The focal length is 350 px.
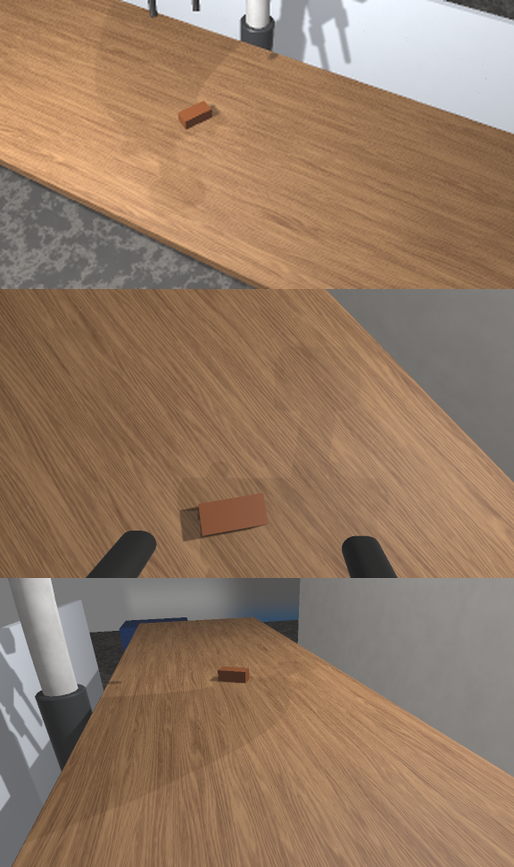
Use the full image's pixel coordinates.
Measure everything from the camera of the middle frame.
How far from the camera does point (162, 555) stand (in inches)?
14.12

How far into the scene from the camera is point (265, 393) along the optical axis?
412mm

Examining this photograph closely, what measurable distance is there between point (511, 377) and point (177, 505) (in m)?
0.591

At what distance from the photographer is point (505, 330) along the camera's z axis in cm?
55.8

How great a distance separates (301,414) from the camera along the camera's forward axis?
0.407m

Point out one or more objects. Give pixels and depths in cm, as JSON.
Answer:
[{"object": "block", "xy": [233, 513], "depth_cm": 34.7}]

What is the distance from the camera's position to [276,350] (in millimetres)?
428

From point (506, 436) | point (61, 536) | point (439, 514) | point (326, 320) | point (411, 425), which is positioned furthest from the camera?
point (506, 436)

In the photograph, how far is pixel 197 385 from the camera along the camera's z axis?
1.347ft

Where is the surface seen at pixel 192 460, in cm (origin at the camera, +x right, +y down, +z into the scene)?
(-7.1, 2.9, 38.7)

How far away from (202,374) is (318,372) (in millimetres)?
136

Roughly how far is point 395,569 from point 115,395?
358mm

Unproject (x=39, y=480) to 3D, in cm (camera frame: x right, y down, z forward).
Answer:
(-23.0, 5.0, 37.3)

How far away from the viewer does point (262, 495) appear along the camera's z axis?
354 mm

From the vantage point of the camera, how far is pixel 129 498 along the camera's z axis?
1.223ft

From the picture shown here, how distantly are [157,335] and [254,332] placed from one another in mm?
116

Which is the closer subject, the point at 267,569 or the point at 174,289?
the point at 267,569
